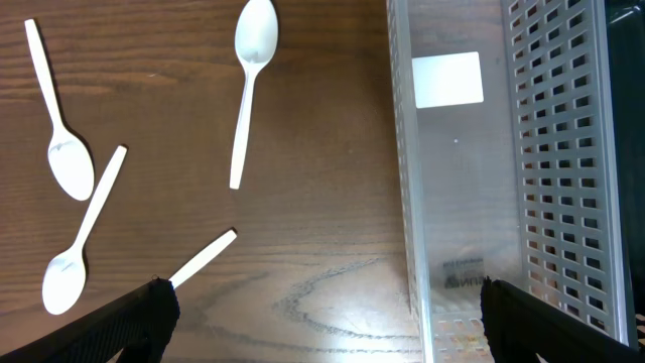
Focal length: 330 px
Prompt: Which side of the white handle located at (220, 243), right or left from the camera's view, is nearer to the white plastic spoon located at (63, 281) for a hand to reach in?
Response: left

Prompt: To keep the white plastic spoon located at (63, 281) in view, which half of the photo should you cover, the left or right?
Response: right

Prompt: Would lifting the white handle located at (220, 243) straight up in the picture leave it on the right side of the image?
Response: no

